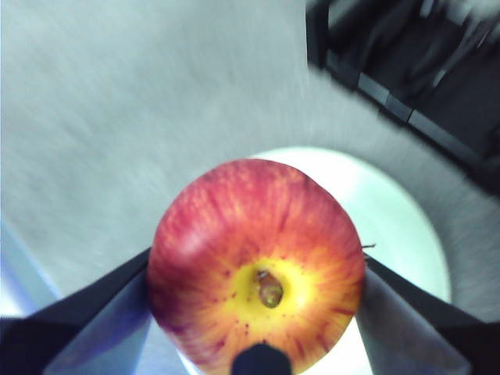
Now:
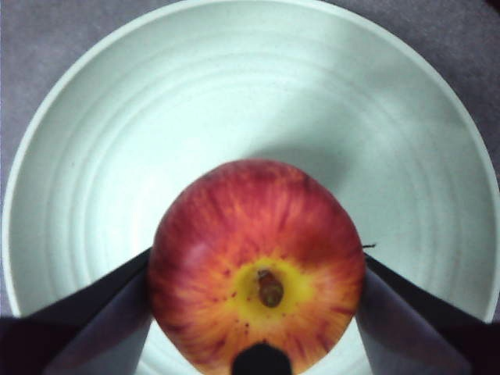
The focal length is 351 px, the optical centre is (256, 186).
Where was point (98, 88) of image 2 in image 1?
hidden
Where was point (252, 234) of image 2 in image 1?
moved
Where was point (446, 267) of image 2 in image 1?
hidden
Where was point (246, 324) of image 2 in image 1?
moved
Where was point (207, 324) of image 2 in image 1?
moved
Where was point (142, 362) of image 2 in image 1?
hidden
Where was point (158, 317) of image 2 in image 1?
on the gripper
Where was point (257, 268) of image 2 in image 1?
moved
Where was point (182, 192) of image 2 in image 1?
moved
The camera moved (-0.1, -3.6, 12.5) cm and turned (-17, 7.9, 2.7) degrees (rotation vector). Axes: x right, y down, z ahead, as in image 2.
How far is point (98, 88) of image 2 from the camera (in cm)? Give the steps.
Match in image 1: hidden, so can't triangulate
Depth by eye ≈ 14.3 cm
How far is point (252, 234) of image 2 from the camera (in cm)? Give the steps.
Match in image 1: it moved, so can't triangulate
Depth by eye ≈ 9.5 cm
